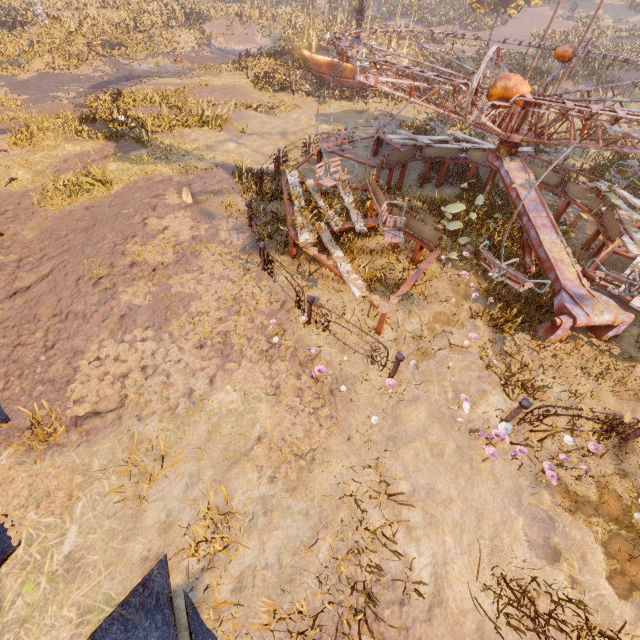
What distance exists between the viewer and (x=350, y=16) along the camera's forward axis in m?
42.2

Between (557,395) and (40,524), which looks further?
(557,395)

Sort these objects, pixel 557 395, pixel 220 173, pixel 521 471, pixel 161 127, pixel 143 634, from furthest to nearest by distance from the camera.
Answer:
1. pixel 161 127
2. pixel 220 173
3. pixel 557 395
4. pixel 521 471
5. pixel 143 634

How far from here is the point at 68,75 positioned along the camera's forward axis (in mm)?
20297

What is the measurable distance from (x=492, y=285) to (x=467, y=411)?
364 centimetres

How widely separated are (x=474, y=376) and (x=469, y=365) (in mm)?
247

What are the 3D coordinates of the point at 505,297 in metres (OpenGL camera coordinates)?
(4.27, 0.52, -7.36)

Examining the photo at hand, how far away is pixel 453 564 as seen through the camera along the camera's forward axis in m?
4.05

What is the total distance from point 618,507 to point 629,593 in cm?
107

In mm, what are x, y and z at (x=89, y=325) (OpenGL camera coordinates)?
(-4620, -110, -6414)

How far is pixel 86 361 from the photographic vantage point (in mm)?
5930

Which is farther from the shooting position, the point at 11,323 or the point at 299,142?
the point at 299,142

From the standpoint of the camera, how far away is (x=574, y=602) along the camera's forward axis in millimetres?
3711

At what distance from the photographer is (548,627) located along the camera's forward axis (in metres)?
3.51

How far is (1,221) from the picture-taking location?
8719 millimetres

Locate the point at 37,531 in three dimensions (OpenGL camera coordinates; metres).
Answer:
(-3.69, -2.77, -4.18)

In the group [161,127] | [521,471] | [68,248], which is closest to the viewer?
[521,471]

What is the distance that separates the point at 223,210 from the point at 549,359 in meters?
8.93

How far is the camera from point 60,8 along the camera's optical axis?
1264 inches

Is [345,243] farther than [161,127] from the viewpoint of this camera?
No

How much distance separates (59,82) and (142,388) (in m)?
24.0

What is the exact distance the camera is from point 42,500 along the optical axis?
4426 mm

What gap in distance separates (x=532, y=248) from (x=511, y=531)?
621 centimetres
